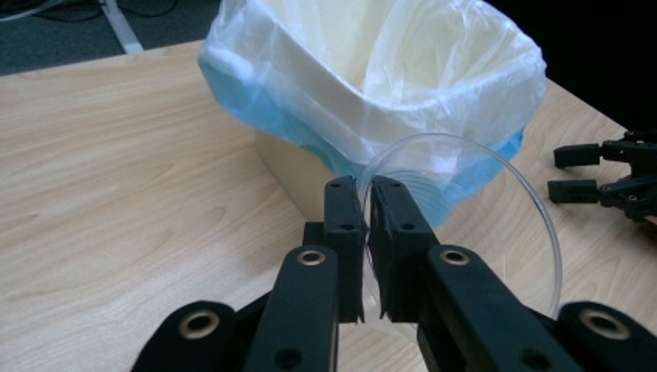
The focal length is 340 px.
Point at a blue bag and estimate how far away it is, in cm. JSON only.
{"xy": [233, 86], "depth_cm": 18.6}
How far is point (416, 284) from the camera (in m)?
0.081
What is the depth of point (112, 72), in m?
0.348
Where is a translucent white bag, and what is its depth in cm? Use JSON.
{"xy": [403, 62], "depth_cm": 30.7}
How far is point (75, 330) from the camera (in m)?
0.204
